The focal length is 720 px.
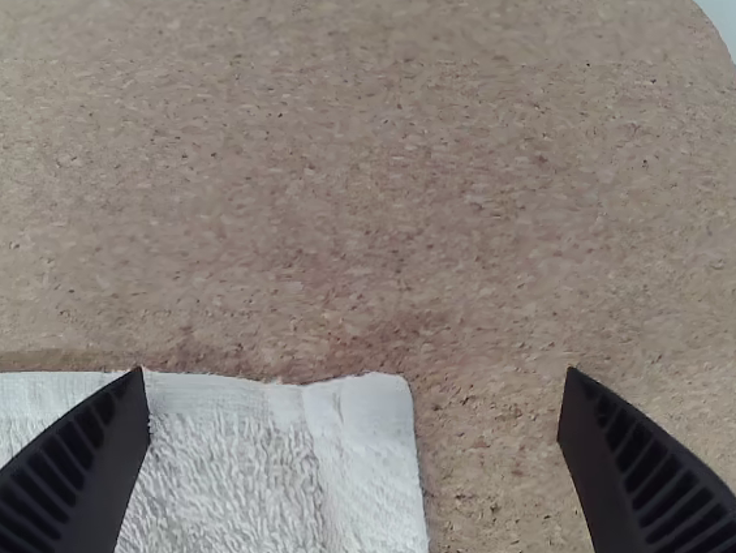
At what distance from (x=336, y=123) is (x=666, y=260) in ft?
0.225

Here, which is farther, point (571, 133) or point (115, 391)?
point (571, 133)

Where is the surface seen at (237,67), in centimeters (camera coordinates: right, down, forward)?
(-2.6, -4.2, 13.5)

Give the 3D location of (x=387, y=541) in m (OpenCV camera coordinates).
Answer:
(0.004, 0.047, 0.121)

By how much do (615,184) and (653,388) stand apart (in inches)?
1.56

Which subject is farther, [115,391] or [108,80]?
[108,80]

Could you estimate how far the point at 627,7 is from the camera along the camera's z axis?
136 millimetres

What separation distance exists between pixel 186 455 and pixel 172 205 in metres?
0.047

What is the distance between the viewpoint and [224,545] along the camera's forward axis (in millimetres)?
122

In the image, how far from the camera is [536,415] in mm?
125

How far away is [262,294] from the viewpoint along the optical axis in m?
0.129

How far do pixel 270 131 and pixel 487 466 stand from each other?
0.074 meters

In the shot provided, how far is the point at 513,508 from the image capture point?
123 mm

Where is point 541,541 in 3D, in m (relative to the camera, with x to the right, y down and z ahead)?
(0.032, 0.049, 0.122)

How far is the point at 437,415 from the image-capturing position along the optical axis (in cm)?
12.6

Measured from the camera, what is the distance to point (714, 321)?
127mm

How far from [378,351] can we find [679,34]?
0.095 metres

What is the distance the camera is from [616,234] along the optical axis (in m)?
0.129

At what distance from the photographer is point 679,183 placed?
130 mm
